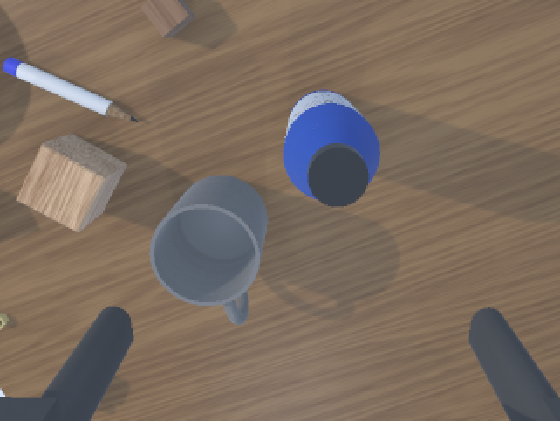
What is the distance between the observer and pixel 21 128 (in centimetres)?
42.3

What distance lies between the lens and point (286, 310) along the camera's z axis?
1.528 feet

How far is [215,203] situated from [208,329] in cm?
17.3

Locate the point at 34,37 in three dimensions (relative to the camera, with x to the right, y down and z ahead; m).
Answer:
(-0.196, -0.138, 0.399)

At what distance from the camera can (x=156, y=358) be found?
0.488m

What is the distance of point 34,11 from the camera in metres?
0.393

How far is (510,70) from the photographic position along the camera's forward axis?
0.390 meters

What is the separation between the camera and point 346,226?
17.21 inches

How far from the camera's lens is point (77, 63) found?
0.404 m

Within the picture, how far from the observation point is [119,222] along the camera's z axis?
445 mm

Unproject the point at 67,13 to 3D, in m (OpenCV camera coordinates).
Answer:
(-0.167, -0.155, 0.392)
